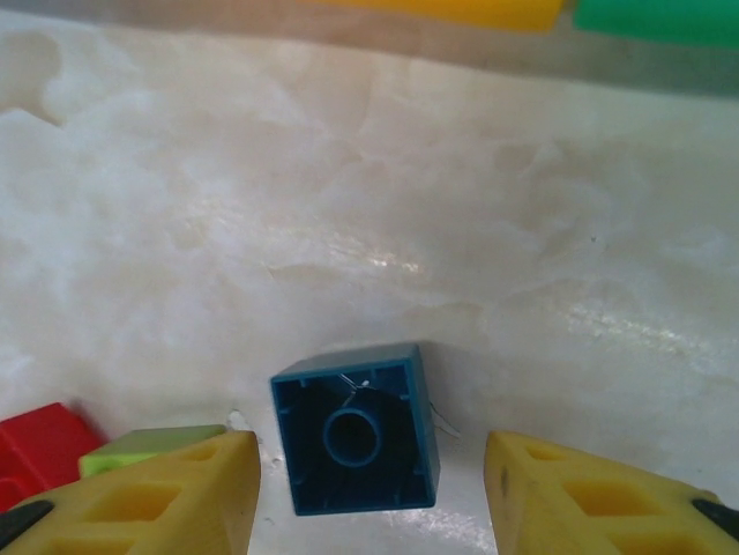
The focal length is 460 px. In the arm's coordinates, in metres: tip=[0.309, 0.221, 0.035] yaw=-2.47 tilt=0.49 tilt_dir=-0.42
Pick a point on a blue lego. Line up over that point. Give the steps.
Blue lego: at (352, 409)
Where the gripper would land: (377, 445)
Gap right in the image ~ -0.005 m
Gap up in the image ~ 0.009 m
Image right, in the arm's axes = (cos(yaw), sin(yaw)) = (cos(-2.47), sin(-2.47)) = (-0.783, -0.622)
Image up, in the arm's axes = (-sin(yaw), cos(yaw)) = (0.622, -0.783)
Move = gap right * image right + gap up * image up = -0.005 * (-0.783, -0.622) + 0.009 * (0.622, -0.783) = (0.010, -0.004) m
New position = tip + move = (0.309, 0.221) + (0.010, -0.004) = (0.319, 0.217) m
Distance to move = sqrt(0.010**2 + (-0.004)**2) = 0.011 m
Lined up before moving (within 0.02 m)? 0.011 < 0.02, so yes
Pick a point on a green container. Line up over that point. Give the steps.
Green container: at (694, 22)
Where the gripper would land: (377, 445)
Gap right in the image ~ 0.055 m
Gap up in the image ~ 0.077 m
Image right, in the arm's axes = (cos(yaw), sin(yaw)) = (cos(-2.47), sin(-2.47)) = (-0.783, -0.622)
Image up, in the arm's axes = (-sin(yaw), cos(yaw)) = (0.622, -0.783)
Move = gap right * image right + gap up * image up = 0.055 * (-0.783, -0.622) + 0.077 * (0.622, -0.783) = (0.005, -0.095) m
New position = tip + move = (0.309, 0.221) + (0.005, -0.095) = (0.314, 0.126) m
Distance to move = sqrt(0.005**2 + (-0.095)**2) = 0.095 m
Lined up before moving (within 0.02 m)? 0.095 >= 0.02, so no
